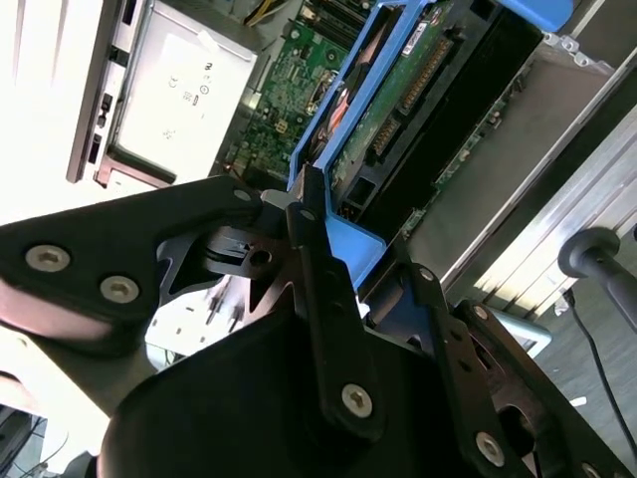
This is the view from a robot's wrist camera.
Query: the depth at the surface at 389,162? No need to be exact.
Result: ~13 centimetres
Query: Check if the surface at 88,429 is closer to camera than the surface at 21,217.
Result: yes
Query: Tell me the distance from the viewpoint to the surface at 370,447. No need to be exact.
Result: ~6 centimetres
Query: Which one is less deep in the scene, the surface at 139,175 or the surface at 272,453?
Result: the surface at 272,453
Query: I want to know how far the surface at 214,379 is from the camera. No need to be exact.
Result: ~6 centimetres
